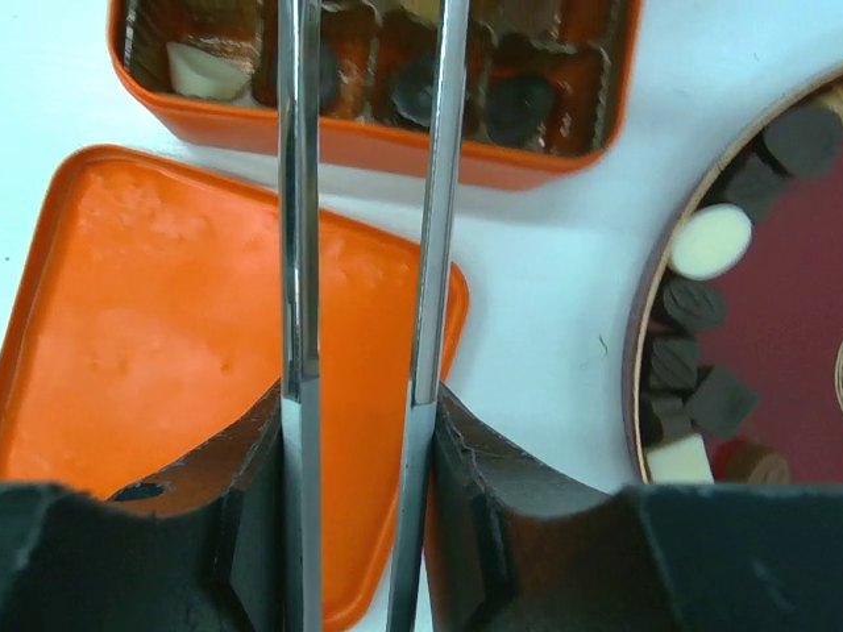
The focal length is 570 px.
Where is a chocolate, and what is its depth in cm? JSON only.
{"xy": [804, 134], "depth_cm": 24.6}
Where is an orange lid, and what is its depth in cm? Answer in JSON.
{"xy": [140, 358], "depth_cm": 25.3}
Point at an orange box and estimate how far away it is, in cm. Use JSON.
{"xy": [574, 46], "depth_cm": 21.5}
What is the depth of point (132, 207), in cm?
24.7
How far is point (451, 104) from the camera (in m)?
0.101
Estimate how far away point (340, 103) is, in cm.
24.5
